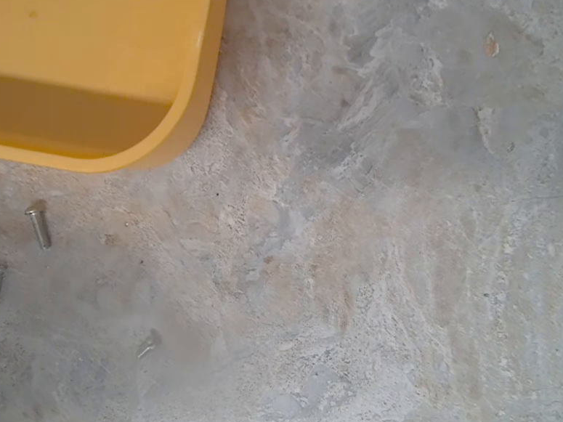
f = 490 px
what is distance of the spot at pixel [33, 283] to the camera 30.2 centimeters
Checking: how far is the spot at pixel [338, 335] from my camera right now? 27.7 centimeters
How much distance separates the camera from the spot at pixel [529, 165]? 26.9 centimeters
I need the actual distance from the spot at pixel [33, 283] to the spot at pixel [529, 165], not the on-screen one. 29.7 centimeters
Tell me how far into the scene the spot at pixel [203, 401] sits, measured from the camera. 28.4 centimeters
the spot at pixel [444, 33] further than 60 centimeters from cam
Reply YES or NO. NO
